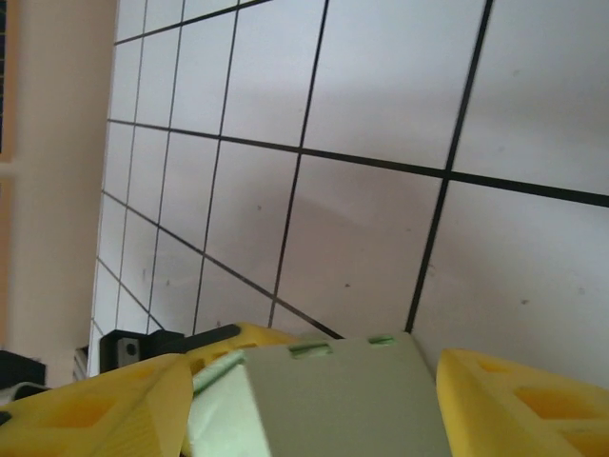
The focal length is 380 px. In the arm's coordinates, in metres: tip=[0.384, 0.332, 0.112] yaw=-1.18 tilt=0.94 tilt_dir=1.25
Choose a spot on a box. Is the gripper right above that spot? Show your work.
Box: at (333, 400)
Spot straight below the gripper: (475, 325)
Gap right in the picture ≈ -0.017 m
Gap up in the picture ≈ -0.017 m
Picture right, in the arm's axes = (cos(yaw), sin(yaw)) = (cos(-1.18), sin(-1.18)) = (0.381, -0.925)
Picture up, in the arm's axes = (-sin(yaw), cos(yaw)) = (0.925, 0.381)
Move = gap right × picture right + gap up × picture up = -0.017 × (0.381, -0.925) + (-0.017) × (0.925, 0.381) = (-0.022, 0.009) m
Target = tip + move = (0.384, 0.332) + (-0.022, 0.009) = (0.362, 0.341) m
Length of the move = √((-0.022)² + 0.009²) = 0.024 m
Lined up (within 0.02 m)? 0.024 ≥ 0.02, so no
